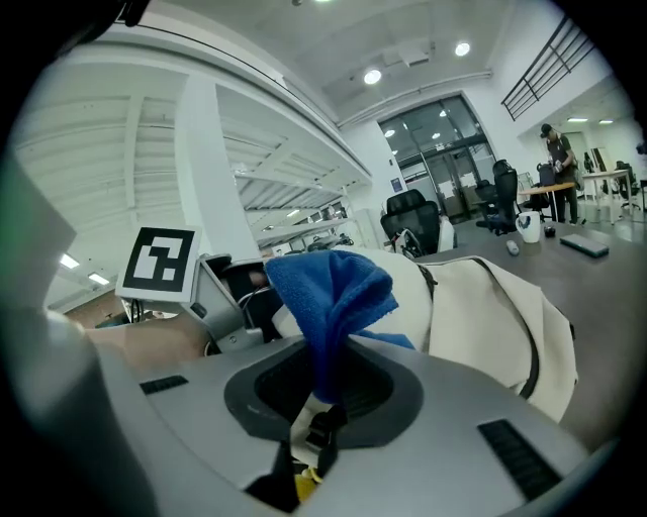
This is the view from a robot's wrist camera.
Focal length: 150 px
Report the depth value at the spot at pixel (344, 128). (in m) 4.525 metres or so.
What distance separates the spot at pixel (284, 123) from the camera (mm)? 1320 millimetres.
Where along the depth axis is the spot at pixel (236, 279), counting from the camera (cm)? The spot at pixel (236, 279) sits about 12.5 centimetres away.
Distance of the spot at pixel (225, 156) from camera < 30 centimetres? No
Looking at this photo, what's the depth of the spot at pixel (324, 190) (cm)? Close to 172.4 centimetres.
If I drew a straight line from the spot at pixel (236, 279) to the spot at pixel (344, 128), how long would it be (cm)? That's roughly 659.3 centimetres.
